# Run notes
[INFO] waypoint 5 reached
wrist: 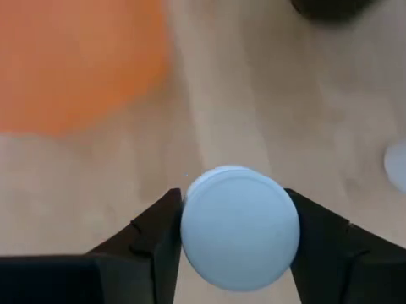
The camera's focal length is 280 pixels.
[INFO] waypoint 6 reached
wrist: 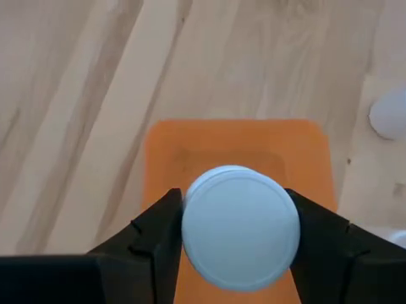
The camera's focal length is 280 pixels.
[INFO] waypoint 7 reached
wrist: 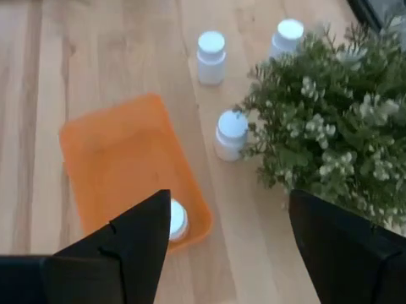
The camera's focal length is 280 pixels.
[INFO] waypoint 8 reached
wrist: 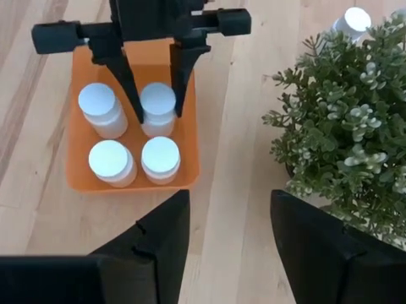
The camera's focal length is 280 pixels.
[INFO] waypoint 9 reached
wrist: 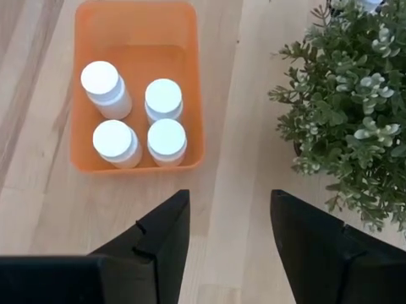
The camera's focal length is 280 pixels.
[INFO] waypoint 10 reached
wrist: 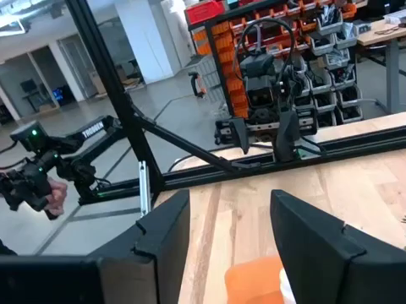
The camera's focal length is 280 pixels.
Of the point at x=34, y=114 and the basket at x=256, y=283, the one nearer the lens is the basket at x=256, y=283.
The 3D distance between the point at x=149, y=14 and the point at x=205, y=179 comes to 209.9 inches.
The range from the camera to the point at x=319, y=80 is 90.3 inches.
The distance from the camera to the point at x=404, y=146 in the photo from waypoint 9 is 6.9 inches.
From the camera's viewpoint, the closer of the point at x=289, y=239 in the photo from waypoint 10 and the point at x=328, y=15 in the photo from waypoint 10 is the point at x=289, y=239 in the photo from waypoint 10.
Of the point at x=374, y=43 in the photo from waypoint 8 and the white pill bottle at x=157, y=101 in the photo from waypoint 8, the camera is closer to the point at x=374, y=43 in the photo from waypoint 8.
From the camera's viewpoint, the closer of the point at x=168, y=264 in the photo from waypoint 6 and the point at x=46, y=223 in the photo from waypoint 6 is the point at x=168, y=264 in the photo from waypoint 6.
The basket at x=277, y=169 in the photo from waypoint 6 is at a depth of 9.8 inches.
